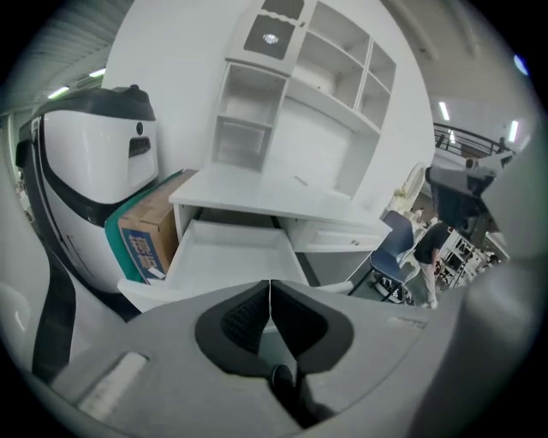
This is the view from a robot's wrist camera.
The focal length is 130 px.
| the bench at (x=256, y=190) depth estimate | 438 mm |
| distance camera to the spot at pixel (x=300, y=158) | 873 mm |
| farther one between the spot at pixel (x=159, y=272) and the spot at pixel (x=288, y=133) | the spot at pixel (x=288, y=133) |
| range to the spot at pixel (x=359, y=137) | 796 mm |
| range the bench at (x=256, y=190) to the spot at pixel (x=377, y=240) | 698 mm |
